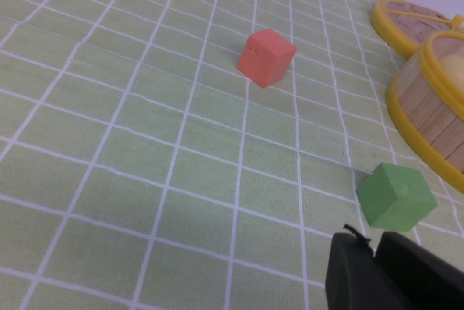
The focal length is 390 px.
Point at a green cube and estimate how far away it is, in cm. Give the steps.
Location: (396, 197)
Endpoints: (366, 221), (421, 174)
Size in pixels = √((421 − 366)² + (221 − 174)²) = 72 px
Real size ≈ 5.4 cm
Depth = focal length × real size / size in pixels = 390 × 5.4 / 72 = 29.2 cm
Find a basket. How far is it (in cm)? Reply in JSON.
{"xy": [442, 121], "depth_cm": 35.5}
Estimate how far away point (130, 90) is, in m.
0.30
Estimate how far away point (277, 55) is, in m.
0.35
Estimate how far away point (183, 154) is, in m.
0.28
